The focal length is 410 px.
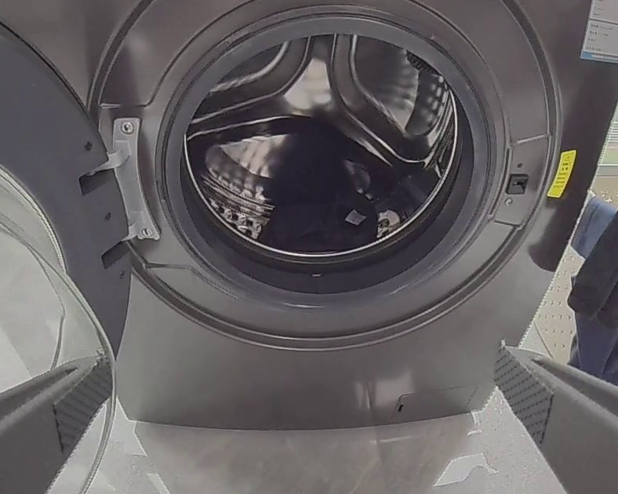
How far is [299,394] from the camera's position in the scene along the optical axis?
1.896 feet

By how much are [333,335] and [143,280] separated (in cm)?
23.3

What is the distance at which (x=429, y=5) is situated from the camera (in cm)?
27.6

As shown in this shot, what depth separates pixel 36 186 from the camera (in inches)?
9.64

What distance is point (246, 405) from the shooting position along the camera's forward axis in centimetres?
59.2

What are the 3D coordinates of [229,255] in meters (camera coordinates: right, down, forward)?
(-0.088, 0.010, 0.453)

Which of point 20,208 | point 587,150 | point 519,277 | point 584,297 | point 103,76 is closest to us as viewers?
point 20,208

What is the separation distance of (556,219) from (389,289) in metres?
0.203

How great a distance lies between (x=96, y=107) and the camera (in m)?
0.309

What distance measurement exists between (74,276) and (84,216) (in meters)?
0.051

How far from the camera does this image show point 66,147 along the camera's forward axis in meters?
0.258

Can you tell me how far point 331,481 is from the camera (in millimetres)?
598

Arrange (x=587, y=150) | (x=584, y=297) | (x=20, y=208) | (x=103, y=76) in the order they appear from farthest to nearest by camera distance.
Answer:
(x=584, y=297) → (x=587, y=150) → (x=103, y=76) → (x=20, y=208)

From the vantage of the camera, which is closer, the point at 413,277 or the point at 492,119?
the point at 492,119

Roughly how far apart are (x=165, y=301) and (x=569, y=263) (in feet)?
2.233

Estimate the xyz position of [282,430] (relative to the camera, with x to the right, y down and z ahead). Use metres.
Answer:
(-0.040, 0.296, 0.646)

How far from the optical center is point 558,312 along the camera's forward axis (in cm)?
73.5

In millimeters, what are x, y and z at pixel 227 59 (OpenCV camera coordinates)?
(-64, -144, 290)

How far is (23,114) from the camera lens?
0.217 meters

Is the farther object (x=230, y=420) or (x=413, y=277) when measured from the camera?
(x=230, y=420)

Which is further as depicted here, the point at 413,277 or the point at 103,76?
the point at 413,277
